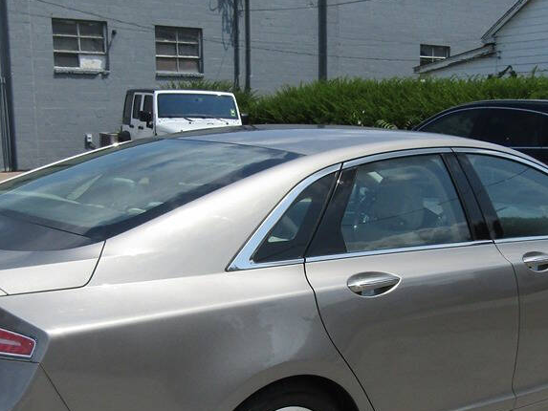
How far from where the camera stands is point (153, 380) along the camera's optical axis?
2.84m

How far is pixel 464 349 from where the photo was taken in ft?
12.5

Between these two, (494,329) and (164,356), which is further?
(494,329)

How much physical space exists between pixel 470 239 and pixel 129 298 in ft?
5.69

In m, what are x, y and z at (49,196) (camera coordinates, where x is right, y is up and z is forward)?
(-0.89, 0.03, 3.72)

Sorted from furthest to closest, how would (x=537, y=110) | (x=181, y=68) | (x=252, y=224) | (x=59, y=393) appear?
1. (x=181, y=68)
2. (x=537, y=110)
3. (x=252, y=224)
4. (x=59, y=393)

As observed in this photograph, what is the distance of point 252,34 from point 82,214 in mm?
23449

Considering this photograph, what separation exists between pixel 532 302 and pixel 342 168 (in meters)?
1.14

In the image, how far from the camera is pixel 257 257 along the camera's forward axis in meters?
3.23

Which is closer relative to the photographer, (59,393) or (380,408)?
(59,393)

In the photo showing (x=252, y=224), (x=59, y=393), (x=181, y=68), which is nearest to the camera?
(x=59, y=393)

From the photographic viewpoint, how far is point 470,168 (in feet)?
13.8

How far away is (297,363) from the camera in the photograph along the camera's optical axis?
3138 millimetres

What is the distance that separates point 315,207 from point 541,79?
38.0 ft

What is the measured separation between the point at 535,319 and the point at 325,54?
79.4 feet

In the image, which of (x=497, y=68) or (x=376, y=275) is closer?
(x=376, y=275)

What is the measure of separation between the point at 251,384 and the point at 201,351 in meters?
0.22

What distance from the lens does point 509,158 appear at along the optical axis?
4494 mm

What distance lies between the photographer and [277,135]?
13.5 ft

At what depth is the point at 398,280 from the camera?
11.7 feet

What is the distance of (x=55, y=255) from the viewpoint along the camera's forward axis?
9.73 ft

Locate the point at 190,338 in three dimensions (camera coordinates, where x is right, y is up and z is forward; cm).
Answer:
(-26, -42, 292)

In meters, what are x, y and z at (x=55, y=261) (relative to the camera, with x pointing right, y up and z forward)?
(-0.68, -0.18, 2.92)
